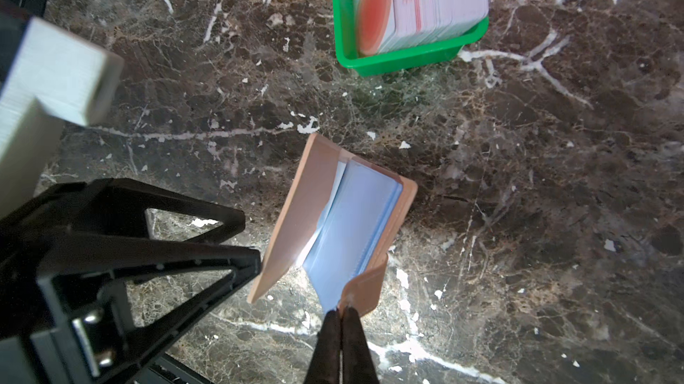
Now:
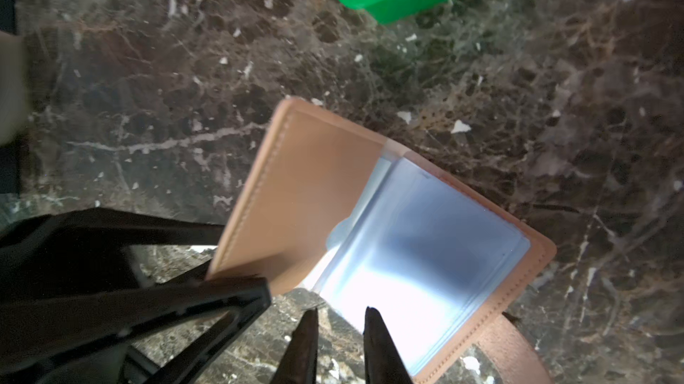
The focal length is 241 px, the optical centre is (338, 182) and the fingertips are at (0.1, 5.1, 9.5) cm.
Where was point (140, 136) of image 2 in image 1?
[158, 127]
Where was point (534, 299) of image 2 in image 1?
[443, 257]
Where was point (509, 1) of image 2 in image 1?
[434, 76]
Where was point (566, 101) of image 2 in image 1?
[461, 136]
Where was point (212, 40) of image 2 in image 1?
[237, 65]
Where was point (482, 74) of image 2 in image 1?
[418, 115]
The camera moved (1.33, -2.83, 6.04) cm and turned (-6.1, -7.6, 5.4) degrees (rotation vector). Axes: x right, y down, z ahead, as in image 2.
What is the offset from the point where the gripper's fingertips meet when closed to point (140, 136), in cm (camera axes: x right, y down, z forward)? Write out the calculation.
In image 1: (158, 127)
Lens distortion: small
With the camera's turn undone = (158, 127) rotated by (6.1, 7.6, -5.4) degrees = (195, 120)
Parallax in x = 195 - 140 = 55 px
Pixels from centre = 195 - 338 = -143 px
Depth = (focal length × move right - pixels from centre × move ahead) / parallax = (241 × 1.33 - (-143) × 6.04) / 55 = (320.53 - (-863.72)) / 55 = 1184.25 / 55 = 21.5 cm
Right of the camera ≈ -17.6 cm
Down from the camera ≈ -3.9 cm
Offset = (right, down, depth) - fingertips = (-17.6, -3.9, 21.5) - (0.1, 5.1, 9.5) = (-17.7, -9.0, 12.0) cm
Between the fingers? no
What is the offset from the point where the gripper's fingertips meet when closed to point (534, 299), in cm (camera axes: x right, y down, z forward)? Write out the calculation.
In image 1: (443, 257)
Lens distortion: small
With the camera's turn undone = (443, 257) rotated by (6.1, 7.6, -5.4) degrees = (486, 222)
Parallax in y = 222 - 299 = -77 px
Pixels from centre = 222 - 182 = 40 px
Depth = (focal length × move down - pixels from centre × move ahead) / parallax = (241 × (-2.83) - 40 × 6.04) / (-77) = (-682.03 - 241.6) / (-77) = -923.63 / (-77) = 12.0 cm
Right of the camera ≈ 9.8 cm
Down from the camera ≈ 5.4 cm
Offset = (right, down, depth) - fingertips = (9.8, 5.4, 12.0) - (0.1, 5.1, 9.5) = (9.7, 0.3, 2.5) cm
Between the fingers? no
